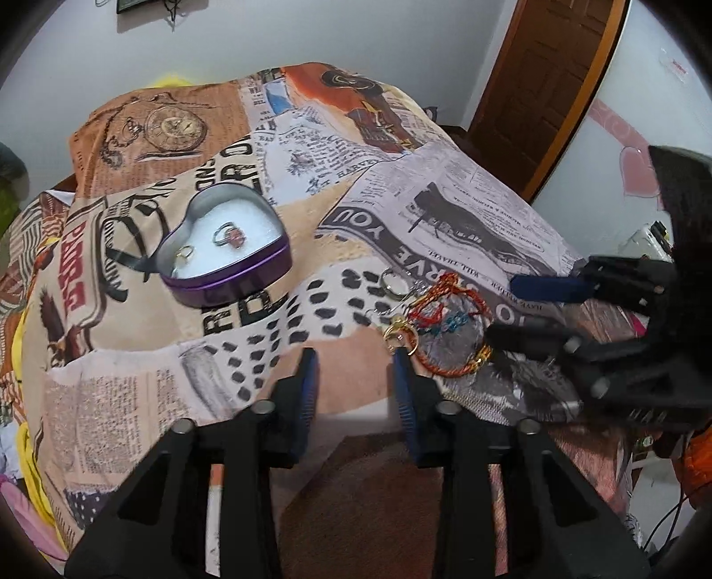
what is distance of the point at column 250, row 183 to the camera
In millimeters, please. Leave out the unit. 249
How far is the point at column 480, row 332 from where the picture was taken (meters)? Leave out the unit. 0.154
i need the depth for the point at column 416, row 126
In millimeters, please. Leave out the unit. 471
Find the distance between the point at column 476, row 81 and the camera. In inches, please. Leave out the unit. 60.6
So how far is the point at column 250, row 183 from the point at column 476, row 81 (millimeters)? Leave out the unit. 2242
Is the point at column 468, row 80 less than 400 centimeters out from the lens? Yes.
